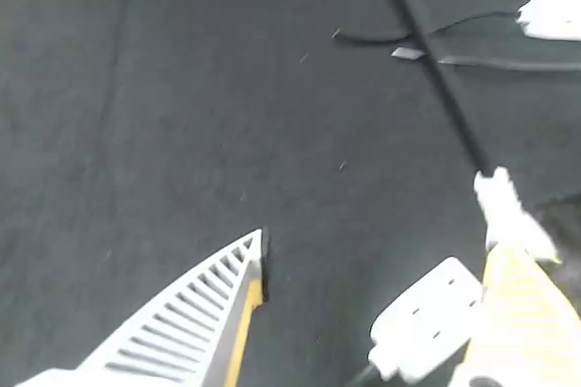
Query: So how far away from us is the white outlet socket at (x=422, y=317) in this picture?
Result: 20.7 centimeters
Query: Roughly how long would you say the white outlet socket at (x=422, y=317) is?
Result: 6.3 centimeters
